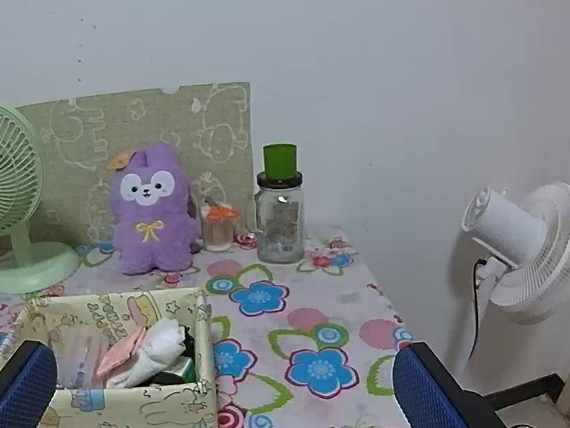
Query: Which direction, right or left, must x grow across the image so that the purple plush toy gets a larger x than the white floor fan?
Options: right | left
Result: left
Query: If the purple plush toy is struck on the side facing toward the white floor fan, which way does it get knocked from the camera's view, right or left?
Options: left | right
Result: left
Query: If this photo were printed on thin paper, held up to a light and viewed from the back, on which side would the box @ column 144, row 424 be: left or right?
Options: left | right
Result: right
